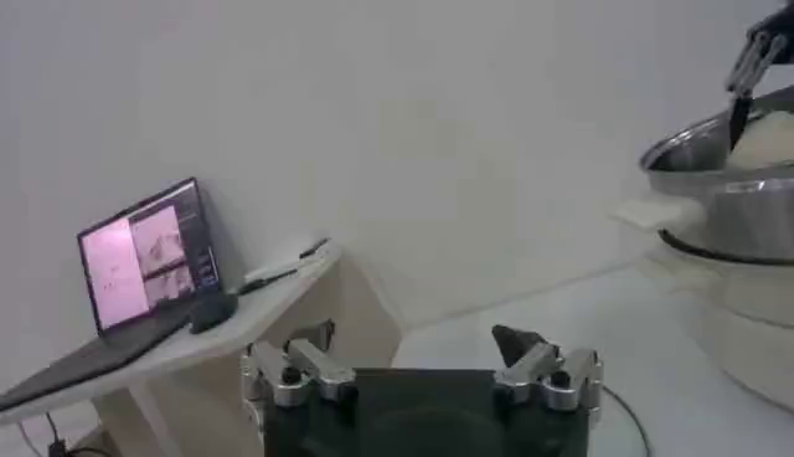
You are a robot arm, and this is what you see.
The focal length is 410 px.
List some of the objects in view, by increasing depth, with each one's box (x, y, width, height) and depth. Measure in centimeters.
black computer mouse: [190, 293, 48, 41]; 60.7 cm
black laptop: [0, 179, 222, 232]; 88.7 cm

